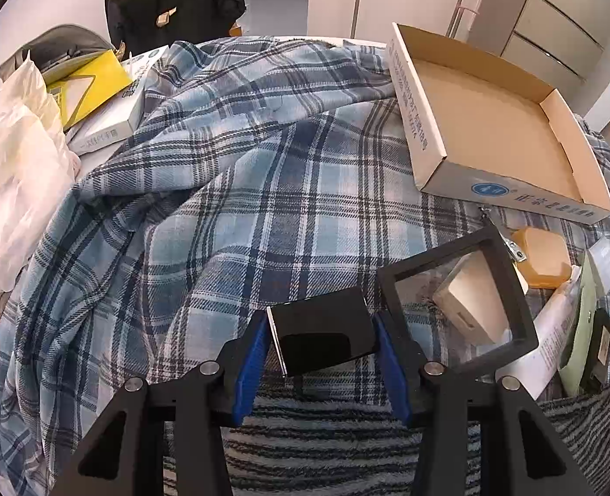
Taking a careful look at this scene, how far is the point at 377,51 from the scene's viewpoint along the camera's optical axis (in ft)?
0.759

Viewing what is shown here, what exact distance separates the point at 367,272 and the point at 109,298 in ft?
0.500

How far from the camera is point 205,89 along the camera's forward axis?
18.0cm

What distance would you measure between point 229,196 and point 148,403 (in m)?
0.114

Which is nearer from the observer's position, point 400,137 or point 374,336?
point 374,336

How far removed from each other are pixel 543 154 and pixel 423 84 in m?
0.151

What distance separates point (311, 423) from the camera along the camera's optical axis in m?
0.098

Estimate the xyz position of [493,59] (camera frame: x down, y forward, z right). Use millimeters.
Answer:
(-209, 182, 202)

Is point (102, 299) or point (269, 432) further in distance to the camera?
point (102, 299)

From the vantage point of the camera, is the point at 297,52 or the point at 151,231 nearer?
the point at 151,231

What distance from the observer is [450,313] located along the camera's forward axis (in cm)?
12.5

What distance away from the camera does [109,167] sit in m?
0.112

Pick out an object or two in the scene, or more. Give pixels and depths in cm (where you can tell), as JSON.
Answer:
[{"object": "white box", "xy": [113, 124], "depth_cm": 17.0}, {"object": "striped towel", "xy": [322, 455], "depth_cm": 8.9}, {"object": "white plastic bag", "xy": [13, 163]}, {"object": "amber block", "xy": [540, 259], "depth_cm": 12.7}, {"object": "blue plaid cloth", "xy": [244, 172], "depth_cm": 14.7}, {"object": "black-framed clear case", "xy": [435, 254]}]

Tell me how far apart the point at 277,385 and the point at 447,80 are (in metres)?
0.299

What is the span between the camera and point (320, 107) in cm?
18.3

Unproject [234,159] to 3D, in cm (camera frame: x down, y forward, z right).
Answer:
(-5.2, 15.0, -4.3)

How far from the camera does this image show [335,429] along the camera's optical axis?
0.096 metres

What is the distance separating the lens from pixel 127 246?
5.54 inches
